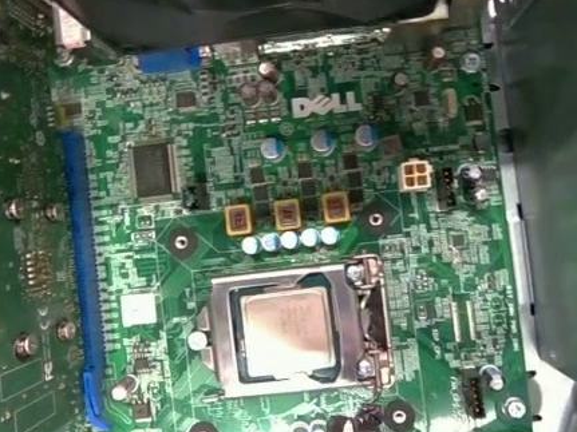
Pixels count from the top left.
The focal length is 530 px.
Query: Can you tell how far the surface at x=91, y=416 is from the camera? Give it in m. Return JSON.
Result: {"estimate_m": 0.19}
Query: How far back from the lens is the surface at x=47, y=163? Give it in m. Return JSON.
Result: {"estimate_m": 0.19}
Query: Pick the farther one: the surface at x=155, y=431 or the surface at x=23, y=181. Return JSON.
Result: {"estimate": "surface at x=155, y=431"}
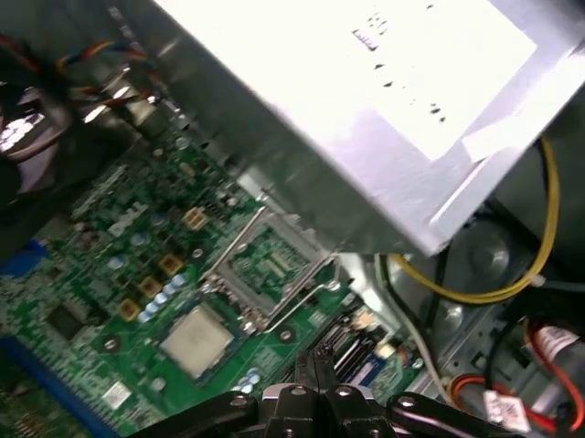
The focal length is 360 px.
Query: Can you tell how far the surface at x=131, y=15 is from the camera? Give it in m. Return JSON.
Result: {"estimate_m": 0.13}
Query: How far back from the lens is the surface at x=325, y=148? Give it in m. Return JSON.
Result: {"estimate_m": 0.09}
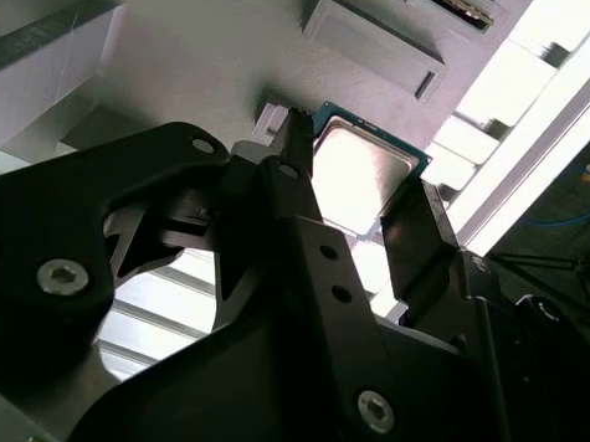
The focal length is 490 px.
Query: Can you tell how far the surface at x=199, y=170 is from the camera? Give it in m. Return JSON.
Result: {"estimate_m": 0.11}
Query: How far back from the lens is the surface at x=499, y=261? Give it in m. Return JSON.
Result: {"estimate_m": 1.24}
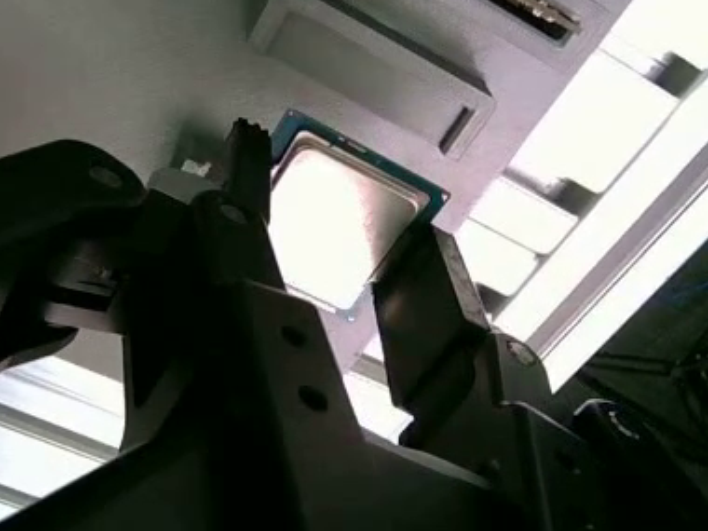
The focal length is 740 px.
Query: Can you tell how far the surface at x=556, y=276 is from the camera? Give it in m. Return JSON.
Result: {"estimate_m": 0.23}
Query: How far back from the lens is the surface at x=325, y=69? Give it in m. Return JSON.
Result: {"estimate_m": 0.17}
